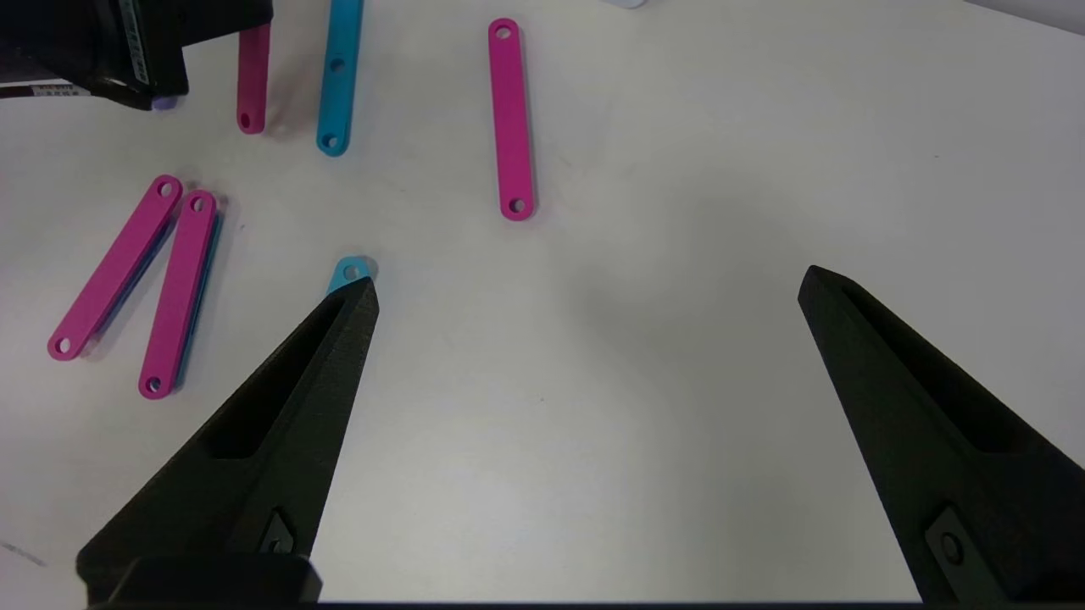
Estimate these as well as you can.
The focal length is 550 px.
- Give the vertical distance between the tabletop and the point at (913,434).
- Roughly 23.6 cm.
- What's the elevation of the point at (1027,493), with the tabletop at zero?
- Roughly 25.1 cm.
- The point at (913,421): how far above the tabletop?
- Roughly 23.6 cm.
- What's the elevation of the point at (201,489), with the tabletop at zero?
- Roughly 25.4 cm.
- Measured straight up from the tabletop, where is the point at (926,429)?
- Roughly 23.9 cm.
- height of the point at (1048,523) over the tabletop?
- Roughly 25.3 cm.
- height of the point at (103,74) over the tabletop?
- Roughly 12.9 cm.
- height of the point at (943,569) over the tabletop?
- Roughly 23.9 cm.
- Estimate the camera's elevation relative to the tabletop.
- Roughly 32.5 cm.
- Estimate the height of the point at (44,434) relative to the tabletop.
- Roughly 0.0 cm.
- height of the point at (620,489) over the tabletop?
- Roughly 0.0 cm.
